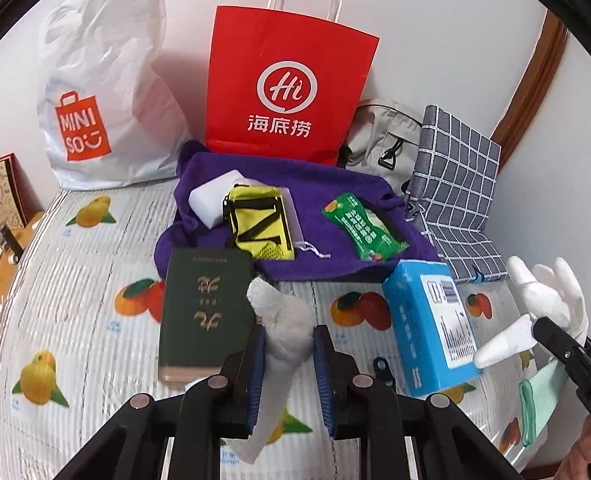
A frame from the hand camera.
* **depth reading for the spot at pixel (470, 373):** 21 centimeters
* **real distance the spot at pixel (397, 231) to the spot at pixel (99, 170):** 44 centimeters
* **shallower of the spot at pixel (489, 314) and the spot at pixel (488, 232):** The spot at pixel (489, 314)
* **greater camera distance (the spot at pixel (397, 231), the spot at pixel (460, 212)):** The spot at pixel (460, 212)
